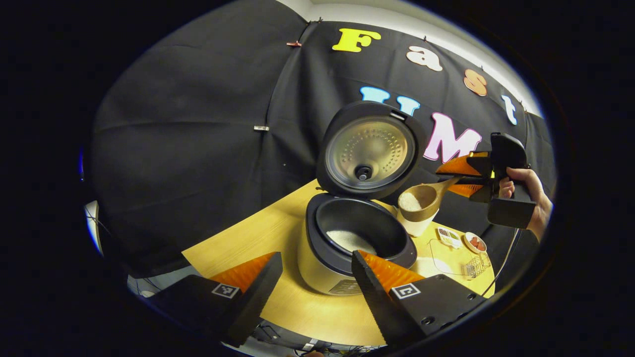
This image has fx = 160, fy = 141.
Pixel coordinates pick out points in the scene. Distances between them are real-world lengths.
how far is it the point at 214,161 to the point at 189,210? around 0.307 m
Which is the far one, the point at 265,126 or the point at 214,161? the point at 265,126
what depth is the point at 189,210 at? around 0.579 m
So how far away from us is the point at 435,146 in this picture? around 0.643 m
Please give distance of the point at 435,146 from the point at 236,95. around 1.043 m
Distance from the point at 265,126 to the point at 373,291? around 0.947 m
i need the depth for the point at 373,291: around 0.075 m
